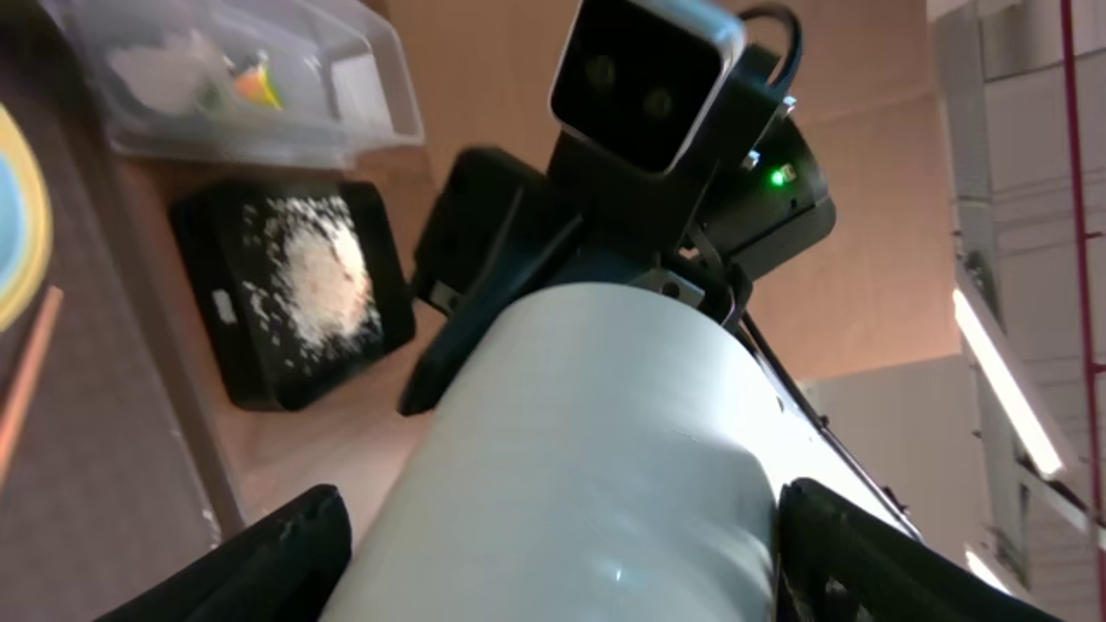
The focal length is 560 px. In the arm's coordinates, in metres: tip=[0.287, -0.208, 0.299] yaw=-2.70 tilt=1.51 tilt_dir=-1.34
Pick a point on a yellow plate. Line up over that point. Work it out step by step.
Yellow plate: pixel (21, 279)
Going straight down, the gripper lands: left of the picture
Offset right in the picture ≈ 0.000 m
Offset up in the picture ≈ 0.163 m
Picture right, in the arm's axes = (cos(yaw), sin(yaw)) = (cos(-2.70), sin(-2.70)) = (-0.904, -0.427)
Picture up, in the arm's axes = (-sin(yaw), cos(yaw)) = (0.427, -0.904)
Move = offset right × picture right + offset up × picture up = 0.000 × (-0.904, -0.427) + 0.163 × (0.427, -0.904) = (0.070, -0.147) m
Target = tip + move = (0.287, -0.208) + (0.070, -0.147) = (0.357, -0.355) m
Distance to move = √(0.070² + (-0.147)²) = 0.163 m
Lined up already (within 0.02 m)? 0.163 ≥ 0.02, so no
